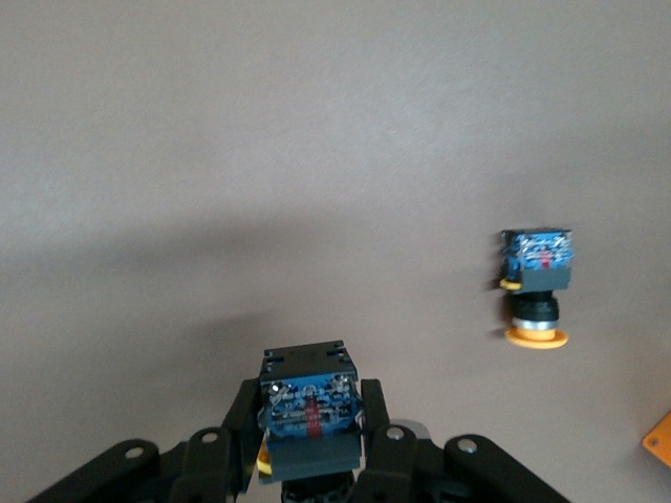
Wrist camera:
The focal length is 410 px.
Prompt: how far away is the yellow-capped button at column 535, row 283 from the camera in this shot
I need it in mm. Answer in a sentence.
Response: The range from the camera to the yellow-capped button at column 535, row 283 is 257 mm.

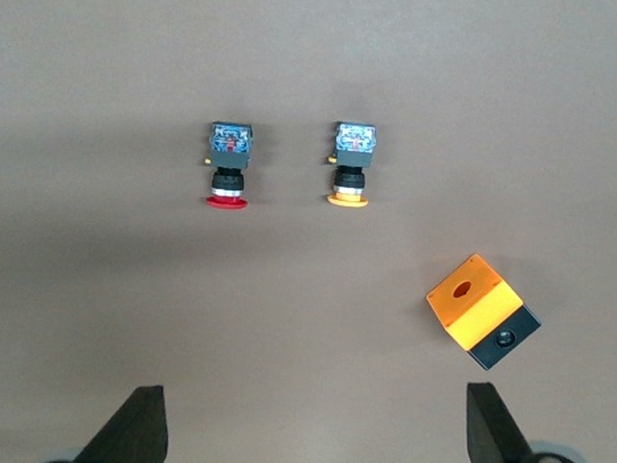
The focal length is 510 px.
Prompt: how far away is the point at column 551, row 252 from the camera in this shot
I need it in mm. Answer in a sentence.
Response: The range from the camera to the point at column 551, row 252 is 532 mm.

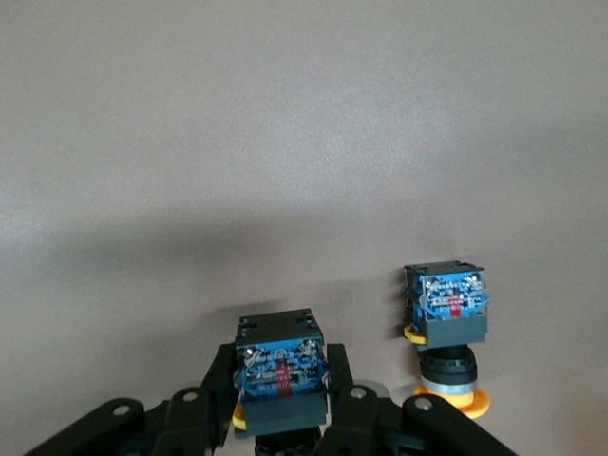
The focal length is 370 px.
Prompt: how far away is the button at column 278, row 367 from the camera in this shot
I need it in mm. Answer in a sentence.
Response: The range from the camera to the button at column 278, row 367 is 137 mm.

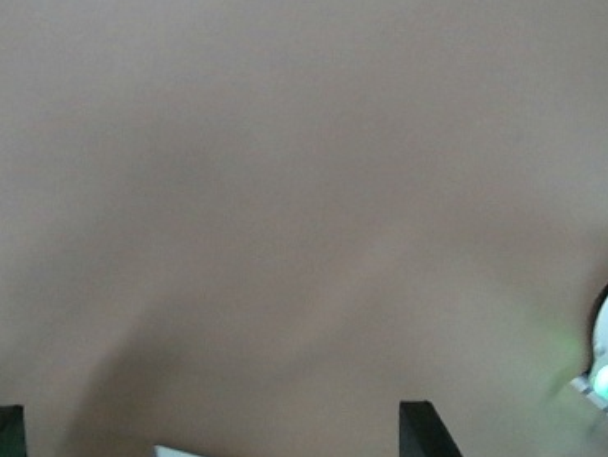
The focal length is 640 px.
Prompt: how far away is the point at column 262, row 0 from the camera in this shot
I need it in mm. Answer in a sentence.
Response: The range from the camera to the point at column 262, row 0 is 480 mm.

